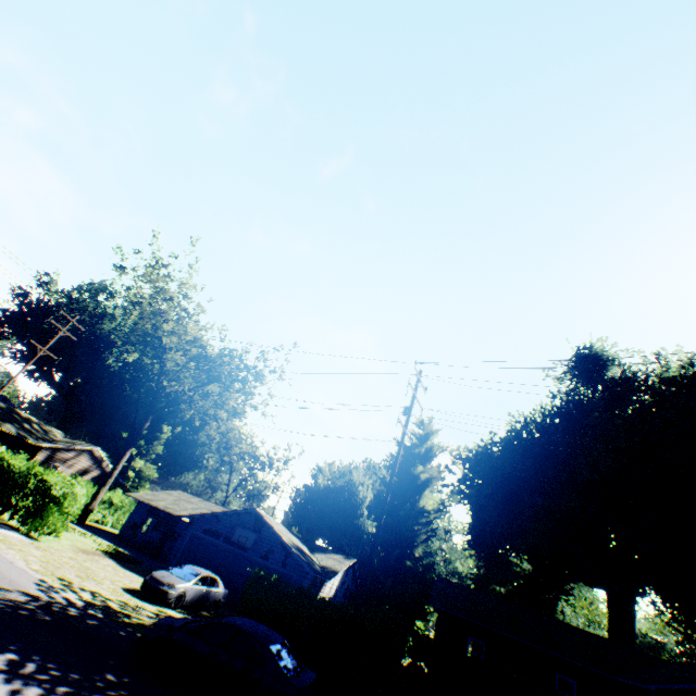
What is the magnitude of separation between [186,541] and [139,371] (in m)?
45.1

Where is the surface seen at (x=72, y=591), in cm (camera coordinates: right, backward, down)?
(-984, -1242, 868)

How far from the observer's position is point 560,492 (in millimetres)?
28641

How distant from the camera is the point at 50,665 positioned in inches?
290

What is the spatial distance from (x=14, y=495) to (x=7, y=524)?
147 centimetres

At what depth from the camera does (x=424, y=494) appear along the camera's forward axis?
4022 centimetres

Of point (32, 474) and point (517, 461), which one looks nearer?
point (32, 474)

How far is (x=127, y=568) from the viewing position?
20.6 meters

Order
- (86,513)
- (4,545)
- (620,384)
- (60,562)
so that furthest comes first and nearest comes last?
(86,513) → (620,384) → (60,562) → (4,545)

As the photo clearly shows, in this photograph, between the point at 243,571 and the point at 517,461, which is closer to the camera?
the point at 243,571

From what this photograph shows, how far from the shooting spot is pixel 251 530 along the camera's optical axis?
2495 cm

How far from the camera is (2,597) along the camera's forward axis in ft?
31.4

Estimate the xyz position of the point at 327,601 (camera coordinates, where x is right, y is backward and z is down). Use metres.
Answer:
(-0.75, -13.05, 9.52)

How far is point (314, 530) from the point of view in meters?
65.4

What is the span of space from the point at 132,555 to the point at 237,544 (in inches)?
338

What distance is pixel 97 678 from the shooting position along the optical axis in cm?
764

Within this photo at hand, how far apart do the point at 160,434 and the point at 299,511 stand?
1092 inches

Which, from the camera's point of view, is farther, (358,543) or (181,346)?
(358,543)

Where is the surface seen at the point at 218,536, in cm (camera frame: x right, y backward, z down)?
(-939, -2516, 1364)

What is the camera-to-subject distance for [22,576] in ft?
38.7

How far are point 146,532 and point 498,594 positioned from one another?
181 feet

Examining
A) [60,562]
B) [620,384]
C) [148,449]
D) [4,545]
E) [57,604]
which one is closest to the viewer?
[57,604]

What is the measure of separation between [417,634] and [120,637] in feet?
30.8
